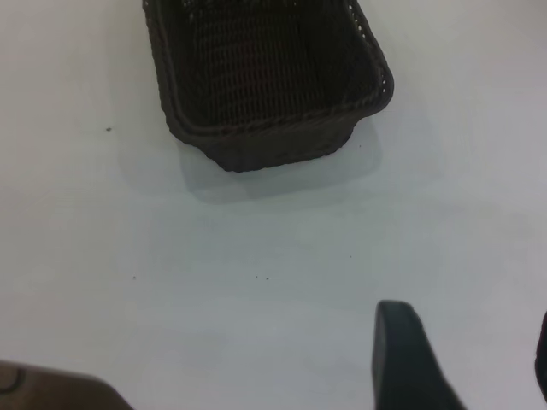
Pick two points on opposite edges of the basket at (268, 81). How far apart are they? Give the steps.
True size ≈ 19.9 cm
Edges: (159, 85), (393, 85)
Size in pixels = 393 − 159 = 234 px
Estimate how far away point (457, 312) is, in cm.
44.6
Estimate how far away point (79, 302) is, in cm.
44.8
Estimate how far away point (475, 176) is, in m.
0.518
